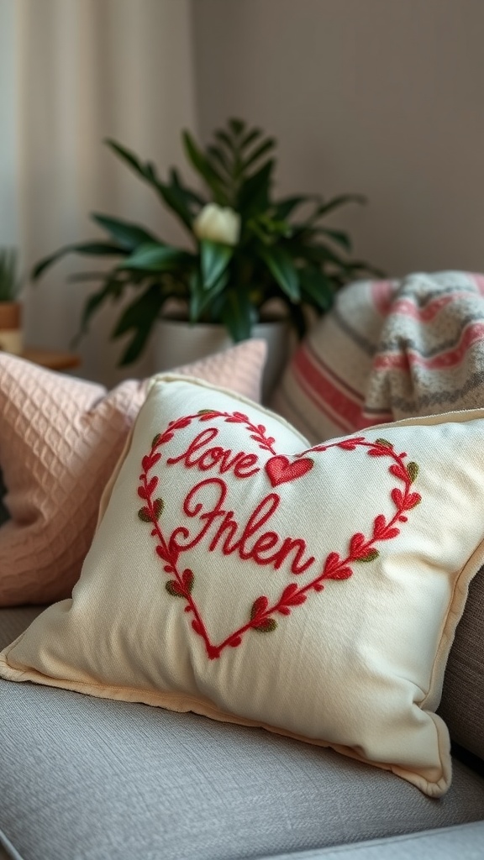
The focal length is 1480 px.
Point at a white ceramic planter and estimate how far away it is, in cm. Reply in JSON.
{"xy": [217, 339], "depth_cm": 212.1}
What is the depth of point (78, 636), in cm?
147.8
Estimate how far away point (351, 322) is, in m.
1.879
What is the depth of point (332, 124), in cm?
228.1
